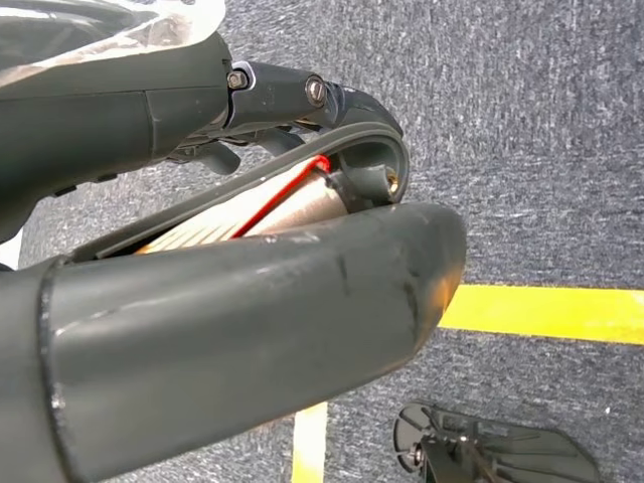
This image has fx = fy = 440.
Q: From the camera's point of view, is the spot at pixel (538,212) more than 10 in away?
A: Yes
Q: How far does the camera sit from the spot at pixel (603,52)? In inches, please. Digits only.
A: 24.5
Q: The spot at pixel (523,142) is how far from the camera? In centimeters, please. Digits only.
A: 65.6
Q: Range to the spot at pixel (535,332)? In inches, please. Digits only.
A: 24.5
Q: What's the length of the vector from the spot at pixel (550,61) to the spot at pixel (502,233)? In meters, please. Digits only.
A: 0.257
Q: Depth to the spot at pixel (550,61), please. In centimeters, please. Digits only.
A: 65.1
